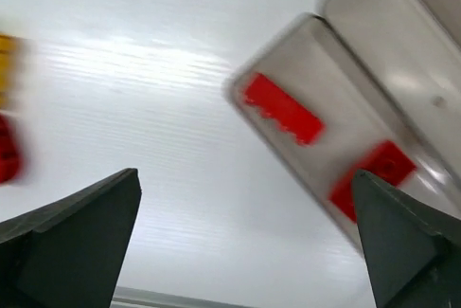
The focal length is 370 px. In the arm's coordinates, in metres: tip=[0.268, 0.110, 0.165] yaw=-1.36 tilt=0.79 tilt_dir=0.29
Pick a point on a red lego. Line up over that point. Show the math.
Red lego: pixel (293, 118)
Spot straight below the gripper: (269, 138)
Error right in the image ≈ 0.020 m
Error up in the image ≈ 0.017 m
Image right, in the arm's axes = (cos(yaw), sin(yaw)) = (cos(-1.36), sin(-1.36)) = (0.209, -0.978)
Image up, in the arm's axes = (-sin(yaw), cos(yaw)) = (0.978, 0.209)
Move = error right × image right + error up × image up = 0.020 × (0.209, -0.978) + 0.017 × (0.978, 0.209) = (0.021, -0.016) m
New position = tip + move = (0.268, 0.110) + (0.021, -0.016) = (0.289, 0.094) m
Length of the move = √(0.021² + (-0.016)²) = 0.026 m
Lined up already (within 0.02 m)? 0.026 ≥ 0.02, so no
